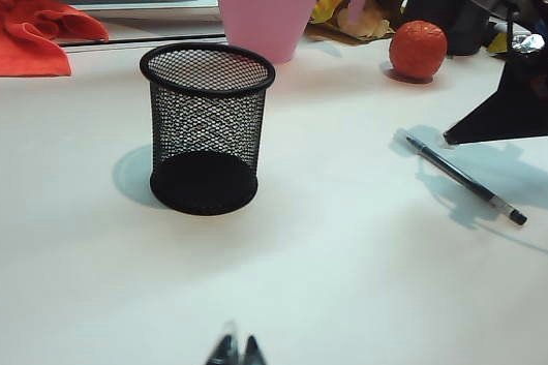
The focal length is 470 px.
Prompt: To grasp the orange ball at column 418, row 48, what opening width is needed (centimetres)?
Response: 7.0 centimetres

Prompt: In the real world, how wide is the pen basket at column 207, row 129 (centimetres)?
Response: 7.5 centimetres

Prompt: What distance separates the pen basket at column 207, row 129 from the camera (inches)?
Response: 12.1 inches

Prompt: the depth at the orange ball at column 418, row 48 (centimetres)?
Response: 57.8 centimetres

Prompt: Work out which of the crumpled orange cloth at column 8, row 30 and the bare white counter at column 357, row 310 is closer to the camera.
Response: the bare white counter

